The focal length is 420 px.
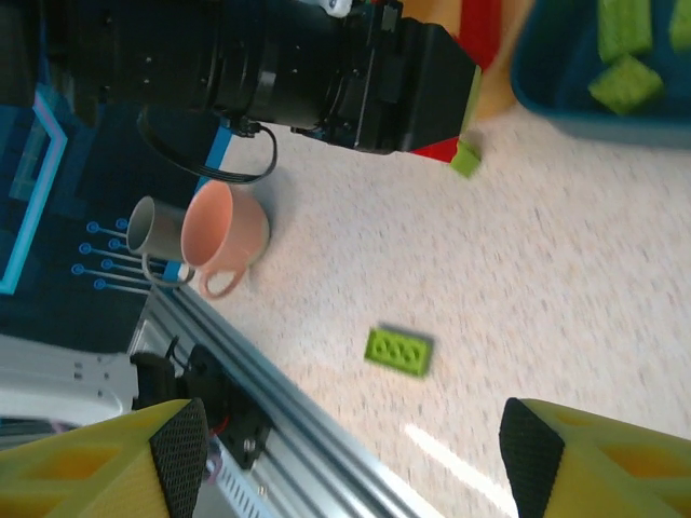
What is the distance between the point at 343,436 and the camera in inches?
16.40

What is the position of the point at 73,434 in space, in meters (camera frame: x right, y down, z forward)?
(-0.047, 0.030, 0.072)

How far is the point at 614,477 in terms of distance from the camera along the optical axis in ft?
0.193

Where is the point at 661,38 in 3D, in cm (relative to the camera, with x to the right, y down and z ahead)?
(22.7, -16.3, 30.2)

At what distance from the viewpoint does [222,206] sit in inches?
22.19

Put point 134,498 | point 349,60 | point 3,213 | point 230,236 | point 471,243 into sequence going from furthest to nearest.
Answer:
point 3,213, point 230,236, point 471,243, point 349,60, point 134,498

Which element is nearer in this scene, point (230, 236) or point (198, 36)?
point (198, 36)

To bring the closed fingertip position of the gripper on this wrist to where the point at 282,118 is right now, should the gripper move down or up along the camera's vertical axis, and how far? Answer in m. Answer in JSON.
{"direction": "up", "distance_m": 0.103}

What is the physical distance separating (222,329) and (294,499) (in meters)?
0.247

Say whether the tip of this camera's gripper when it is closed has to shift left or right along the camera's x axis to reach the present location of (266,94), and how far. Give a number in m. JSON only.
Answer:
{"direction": "left", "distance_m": 0.037}

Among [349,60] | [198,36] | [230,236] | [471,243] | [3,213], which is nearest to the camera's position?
[198,36]

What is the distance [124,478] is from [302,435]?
0.419 metres

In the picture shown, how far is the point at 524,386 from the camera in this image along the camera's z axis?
12.42 inches

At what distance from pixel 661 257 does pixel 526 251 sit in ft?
0.290

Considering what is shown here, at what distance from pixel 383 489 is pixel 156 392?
0.840 feet

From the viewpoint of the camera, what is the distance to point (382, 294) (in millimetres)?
421

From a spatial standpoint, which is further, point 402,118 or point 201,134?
point 201,134

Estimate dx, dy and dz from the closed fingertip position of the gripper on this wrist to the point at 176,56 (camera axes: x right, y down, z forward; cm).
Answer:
(-6.6, -11.4, 6.7)

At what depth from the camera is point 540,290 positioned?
323 millimetres

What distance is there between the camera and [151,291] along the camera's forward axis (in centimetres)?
76.0

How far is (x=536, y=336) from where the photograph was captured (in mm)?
318

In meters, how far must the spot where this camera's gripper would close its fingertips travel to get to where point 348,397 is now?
0.343

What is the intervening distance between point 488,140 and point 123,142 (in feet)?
1.816

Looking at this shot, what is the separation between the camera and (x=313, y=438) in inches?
17.36

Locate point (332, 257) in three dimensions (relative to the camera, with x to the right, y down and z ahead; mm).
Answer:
(-17, -7, 479)

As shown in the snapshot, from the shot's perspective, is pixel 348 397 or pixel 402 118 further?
pixel 348 397

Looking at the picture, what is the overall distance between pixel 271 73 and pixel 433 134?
0.087 metres
